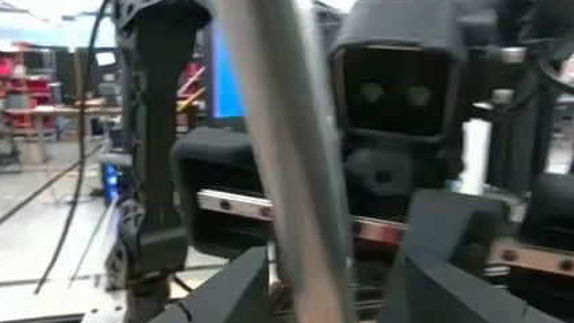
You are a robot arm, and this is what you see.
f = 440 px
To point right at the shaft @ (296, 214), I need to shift 1.0 centimeters left and 2.0 centimeters up.
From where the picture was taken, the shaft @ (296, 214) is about 9.0 centimeters away.
